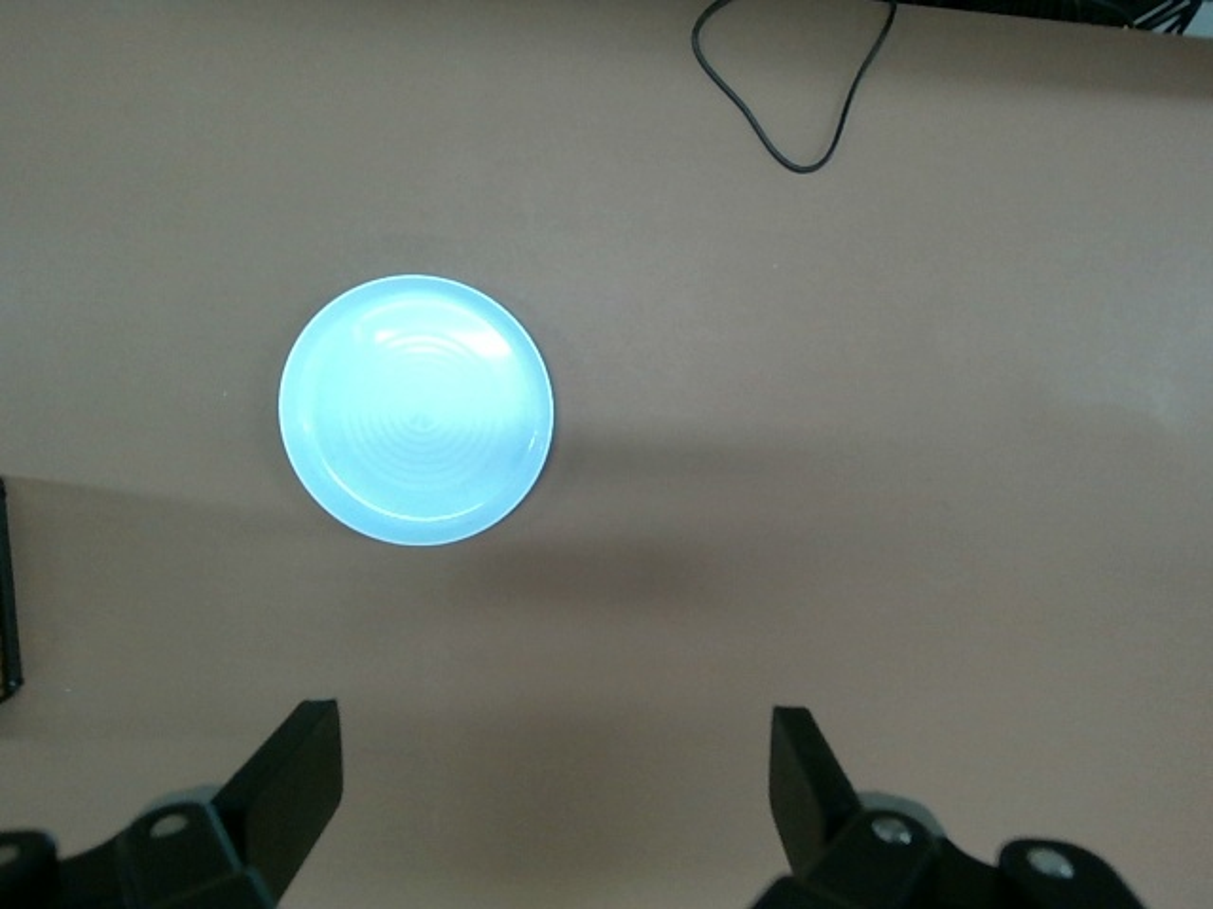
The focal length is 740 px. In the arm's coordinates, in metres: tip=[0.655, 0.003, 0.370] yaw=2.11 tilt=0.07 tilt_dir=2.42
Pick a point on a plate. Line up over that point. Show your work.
Plate: at (414, 396)
Spot straight below the gripper: (556, 492)
Offset right in the image ≈ -0.098 m
Offset up in the image ≈ 0.072 m
Image right, in the arm's axes = (cos(yaw), sin(yaw)) = (cos(2.11), sin(2.11)) = (-0.513, 0.858)
Image up, in the arm's axes = (-sin(yaw), cos(yaw)) = (-0.858, -0.513)
Move = offset right × image right + offset up × image up = -0.098 × (-0.513, 0.858) + 0.072 × (-0.858, -0.513) = (-0.012, -0.121) m
Goal = tip + move = (0.655, 0.003) + (-0.012, -0.121) = (0.643, -0.118) m
Distance to move = √((-0.012)² + (-0.121)²) = 0.122 m
Lined up before the move (within 0.02 m)? 0.122 ≥ 0.02, so no
